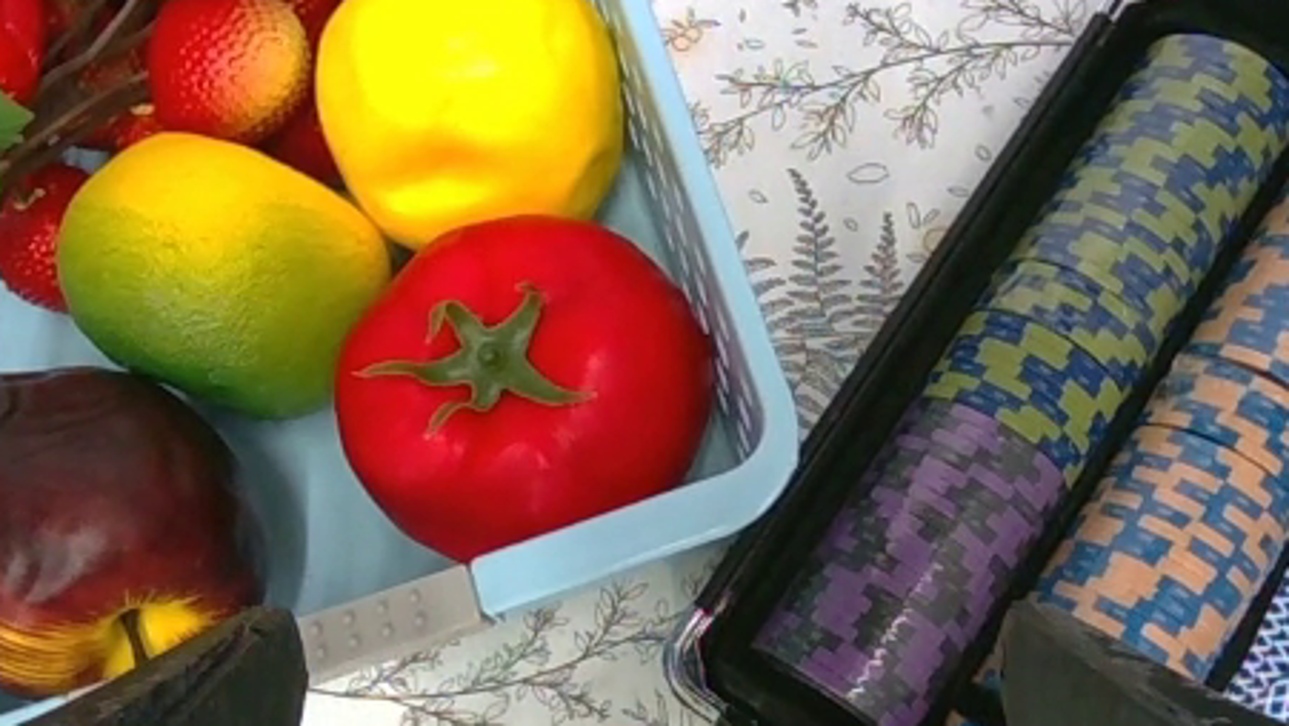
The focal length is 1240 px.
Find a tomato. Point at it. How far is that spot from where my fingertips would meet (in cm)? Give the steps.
Where the fingertips would meet: at (648, 638), depth ~ 14.9 cm
Tomato: at (521, 393), depth ~ 25.3 cm
Ahead = object depth - fingertip depth = 25.3 - 14.9 = 10.4 cm
Right of the fingertips ~ -2.6 cm
Down from the fingertips ~ -3.7 cm
Total distance = sqrt(ahead**2 + right**2 + down**2) = sqrt(10.4**2 + (-2.6)**2 + (-3.7)**2) = 11.3 cm
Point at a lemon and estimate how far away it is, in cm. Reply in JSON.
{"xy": [470, 107], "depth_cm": 26.7}
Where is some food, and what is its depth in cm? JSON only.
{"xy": [75, 513], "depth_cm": 25.0}
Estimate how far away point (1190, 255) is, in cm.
26.9
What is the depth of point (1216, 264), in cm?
27.7
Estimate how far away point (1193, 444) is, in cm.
25.5
